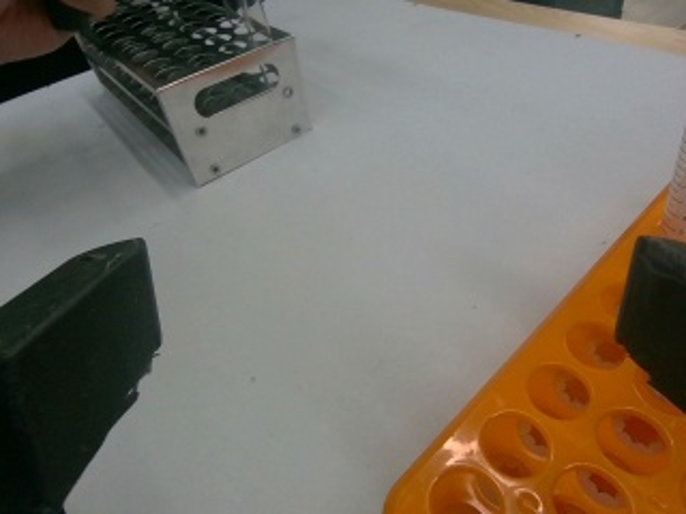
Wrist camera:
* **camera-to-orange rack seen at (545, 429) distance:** 13.2 centimeters
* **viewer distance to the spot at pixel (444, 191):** 29.1 centimeters
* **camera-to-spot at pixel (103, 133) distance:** 41.7 centimeters
